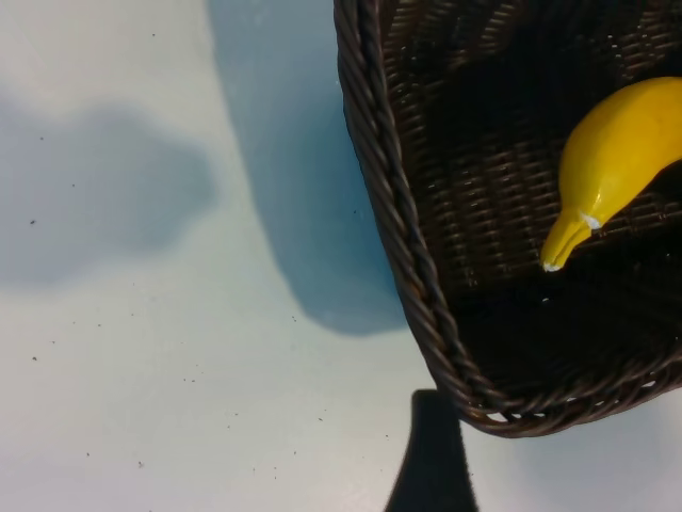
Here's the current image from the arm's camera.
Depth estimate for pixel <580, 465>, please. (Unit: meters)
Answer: 0.347 metres
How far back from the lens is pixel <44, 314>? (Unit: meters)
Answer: 0.275 metres
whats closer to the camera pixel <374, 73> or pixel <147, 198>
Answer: pixel <374, 73>
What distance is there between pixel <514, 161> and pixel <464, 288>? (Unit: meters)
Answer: 0.085 metres
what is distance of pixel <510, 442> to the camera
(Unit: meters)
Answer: 0.336 metres
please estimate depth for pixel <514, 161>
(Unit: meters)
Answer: 0.339 metres
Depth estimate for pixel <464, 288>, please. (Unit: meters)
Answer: 0.323 metres
